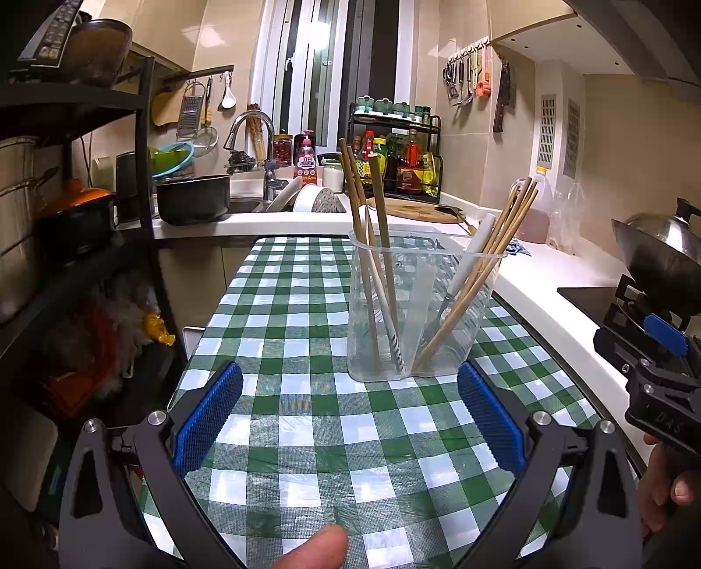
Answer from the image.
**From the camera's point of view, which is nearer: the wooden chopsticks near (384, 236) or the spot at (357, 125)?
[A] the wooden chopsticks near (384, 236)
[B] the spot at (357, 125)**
[A] the wooden chopsticks near (384, 236)

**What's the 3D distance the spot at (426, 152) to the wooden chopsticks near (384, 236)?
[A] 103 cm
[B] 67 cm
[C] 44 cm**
[A] 103 cm

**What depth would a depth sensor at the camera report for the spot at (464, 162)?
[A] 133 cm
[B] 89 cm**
[B] 89 cm

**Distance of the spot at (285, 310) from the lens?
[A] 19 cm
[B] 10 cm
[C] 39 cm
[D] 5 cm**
[C] 39 cm

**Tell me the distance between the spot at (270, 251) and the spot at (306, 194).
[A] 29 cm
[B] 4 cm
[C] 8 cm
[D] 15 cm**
[A] 29 cm

